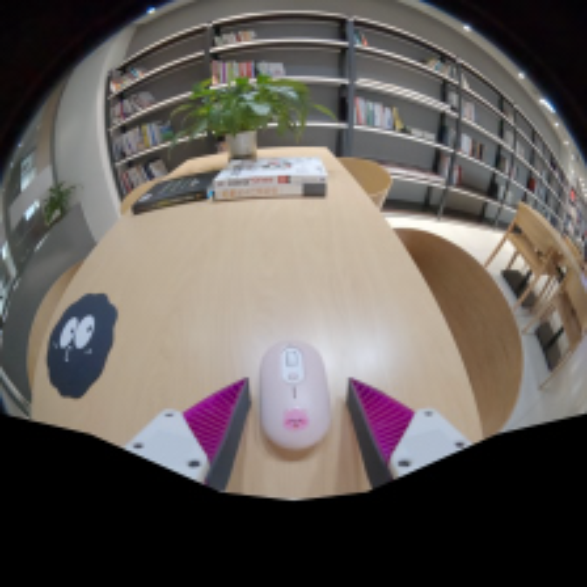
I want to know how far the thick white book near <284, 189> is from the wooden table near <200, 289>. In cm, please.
It's about 31.8 cm.
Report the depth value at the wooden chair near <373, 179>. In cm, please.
Depth: 80.6 cm.
